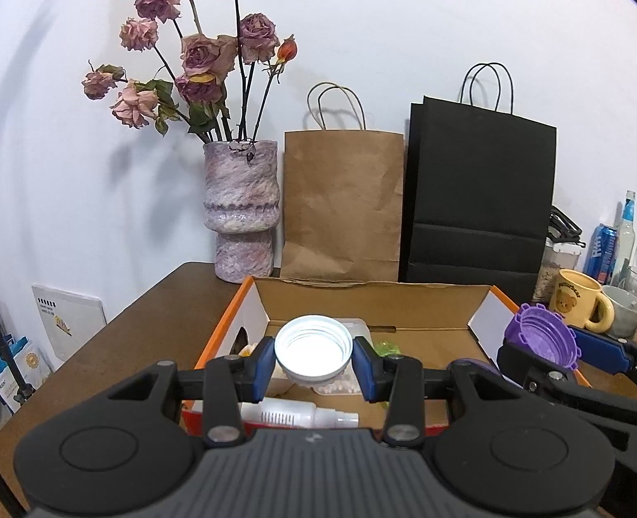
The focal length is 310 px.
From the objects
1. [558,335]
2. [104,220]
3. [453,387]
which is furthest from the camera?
[104,220]

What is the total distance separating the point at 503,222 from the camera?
17.24 inches

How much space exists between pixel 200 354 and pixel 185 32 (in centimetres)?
62.6

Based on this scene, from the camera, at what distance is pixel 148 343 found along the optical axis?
34.3cm

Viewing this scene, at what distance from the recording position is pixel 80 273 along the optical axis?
0.713 meters

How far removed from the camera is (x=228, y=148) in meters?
0.437

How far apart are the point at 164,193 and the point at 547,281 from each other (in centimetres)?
81.2

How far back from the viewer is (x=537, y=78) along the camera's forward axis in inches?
17.00

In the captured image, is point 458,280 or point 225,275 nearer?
point 458,280

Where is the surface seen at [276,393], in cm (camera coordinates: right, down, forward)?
(-3.9, 12.4, 26.5)

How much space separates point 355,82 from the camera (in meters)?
0.497

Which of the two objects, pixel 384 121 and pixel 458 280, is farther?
pixel 384 121

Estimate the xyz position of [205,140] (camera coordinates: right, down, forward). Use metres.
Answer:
(-0.186, -0.197, 0.460)

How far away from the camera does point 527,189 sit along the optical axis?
414 millimetres

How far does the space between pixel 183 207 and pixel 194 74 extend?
34.4 cm

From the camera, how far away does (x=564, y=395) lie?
87 mm

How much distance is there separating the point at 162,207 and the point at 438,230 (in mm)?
568

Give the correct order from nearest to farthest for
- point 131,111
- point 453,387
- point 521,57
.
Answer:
point 453,387, point 131,111, point 521,57

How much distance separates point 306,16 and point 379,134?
0.289 metres

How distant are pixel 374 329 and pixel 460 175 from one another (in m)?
0.270

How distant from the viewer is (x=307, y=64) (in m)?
0.493

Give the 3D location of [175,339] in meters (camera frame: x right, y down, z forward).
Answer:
(-0.185, 0.103, 0.357)
